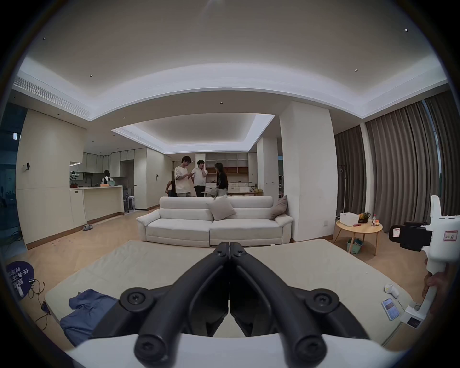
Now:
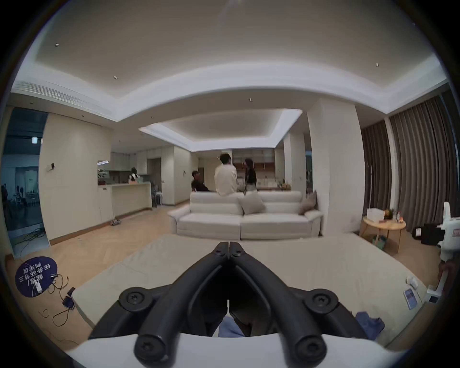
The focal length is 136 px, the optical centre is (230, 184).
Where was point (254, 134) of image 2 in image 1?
[228, 138]
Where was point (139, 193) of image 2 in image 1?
[111, 197]
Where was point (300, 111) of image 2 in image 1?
[273, 115]
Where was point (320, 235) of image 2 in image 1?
[291, 240]
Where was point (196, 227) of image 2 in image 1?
[164, 233]
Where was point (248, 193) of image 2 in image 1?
[218, 198]
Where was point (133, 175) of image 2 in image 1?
[106, 177]
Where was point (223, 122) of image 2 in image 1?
[196, 125]
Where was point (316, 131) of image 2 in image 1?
[288, 135]
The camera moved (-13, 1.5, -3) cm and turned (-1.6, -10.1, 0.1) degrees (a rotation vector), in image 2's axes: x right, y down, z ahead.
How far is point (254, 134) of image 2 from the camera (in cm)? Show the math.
Same point in image 1: (228, 138)
Lens distortion: small
Without the rotation = (228, 138) rotated by (1.6, 10.1, -0.1) degrees = (252, 133)
Shift in x = 252 − 254 = -2 px, too small to triangulate
Depth by eye ≈ 480.8 cm
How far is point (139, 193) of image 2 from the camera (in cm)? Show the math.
Same point in image 1: (111, 197)
Lens distortion: too large to triangulate
Depth by eye ≈ 371.8 cm
